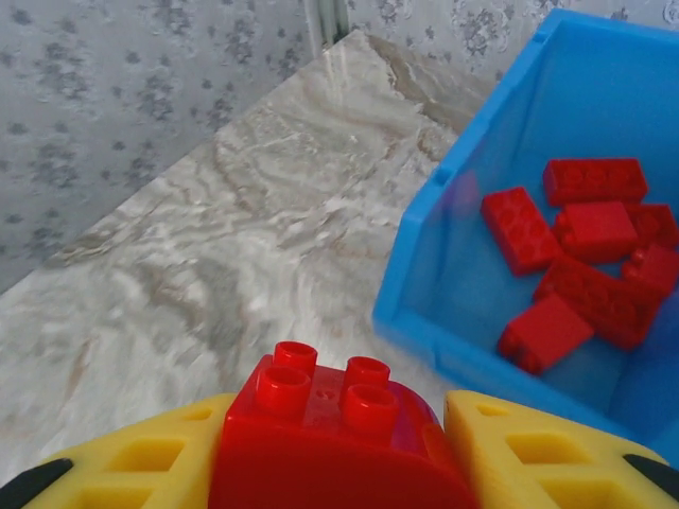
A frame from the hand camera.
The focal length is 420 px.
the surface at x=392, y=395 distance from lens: 7.7 cm
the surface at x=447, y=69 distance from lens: 43.4 cm
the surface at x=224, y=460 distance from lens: 6.8 cm
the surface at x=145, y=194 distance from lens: 39.0 cm
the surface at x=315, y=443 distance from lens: 6.8 cm
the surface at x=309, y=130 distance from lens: 41.0 cm
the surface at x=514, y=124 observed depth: 29.0 cm
